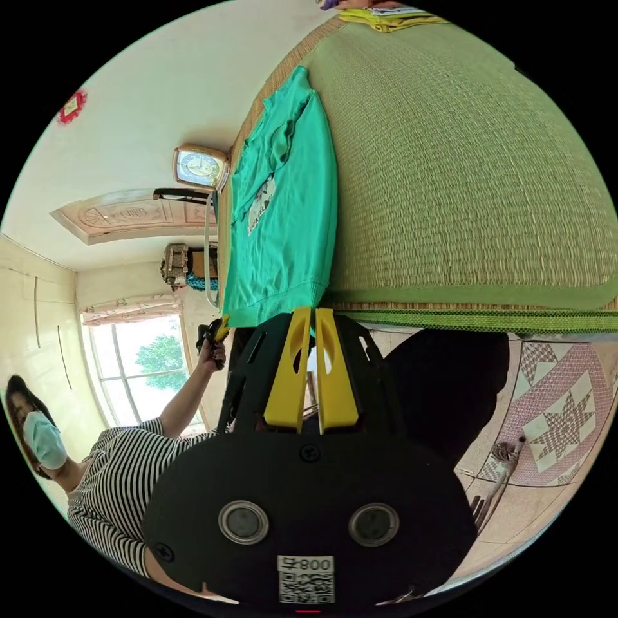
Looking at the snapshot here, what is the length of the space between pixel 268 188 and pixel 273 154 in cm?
8.3

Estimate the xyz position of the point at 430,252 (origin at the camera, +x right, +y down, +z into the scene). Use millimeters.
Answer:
(95, -50, 125)

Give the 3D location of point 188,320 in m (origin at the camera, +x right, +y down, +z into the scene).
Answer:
(-2.252, 0.129, 2.847)

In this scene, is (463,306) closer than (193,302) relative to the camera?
Yes

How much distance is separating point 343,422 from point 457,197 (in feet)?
0.558

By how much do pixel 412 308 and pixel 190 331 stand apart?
11.823ft

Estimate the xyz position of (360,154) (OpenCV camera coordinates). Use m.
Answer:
(0.057, -0.189, 0.162)

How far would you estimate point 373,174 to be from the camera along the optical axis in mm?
156

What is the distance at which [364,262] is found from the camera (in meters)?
0.183

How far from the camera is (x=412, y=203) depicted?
0.129m

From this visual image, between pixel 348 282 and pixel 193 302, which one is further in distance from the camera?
pixel 193 302

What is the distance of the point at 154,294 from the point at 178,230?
143.2 centimetres

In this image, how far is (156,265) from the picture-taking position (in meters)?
2.409

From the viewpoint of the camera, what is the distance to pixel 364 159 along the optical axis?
160 millimetres

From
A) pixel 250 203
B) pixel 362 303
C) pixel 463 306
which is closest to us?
pixel 463 306

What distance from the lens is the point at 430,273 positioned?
4.97 inches

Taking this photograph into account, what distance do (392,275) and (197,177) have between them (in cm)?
147.5

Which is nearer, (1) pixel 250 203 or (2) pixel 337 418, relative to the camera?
(2) pixel 337 418

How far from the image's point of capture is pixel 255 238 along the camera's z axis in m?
0.425

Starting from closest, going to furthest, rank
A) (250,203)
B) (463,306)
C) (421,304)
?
1. (463,306)
2. (421,304)
3. (250,203)

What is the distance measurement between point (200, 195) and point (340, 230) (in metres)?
1.629

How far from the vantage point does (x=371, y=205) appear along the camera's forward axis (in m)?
0.165

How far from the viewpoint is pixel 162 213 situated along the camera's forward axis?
1360 mm
